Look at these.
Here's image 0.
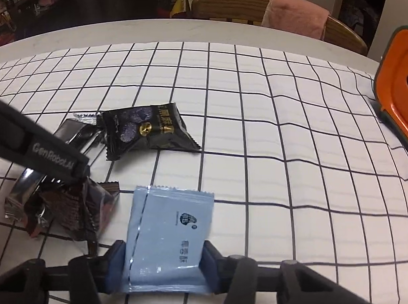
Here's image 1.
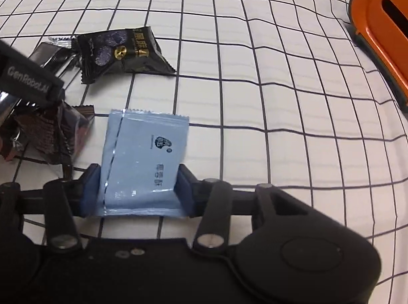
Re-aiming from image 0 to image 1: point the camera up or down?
down
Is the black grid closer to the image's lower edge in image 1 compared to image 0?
no
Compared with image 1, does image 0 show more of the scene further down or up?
up
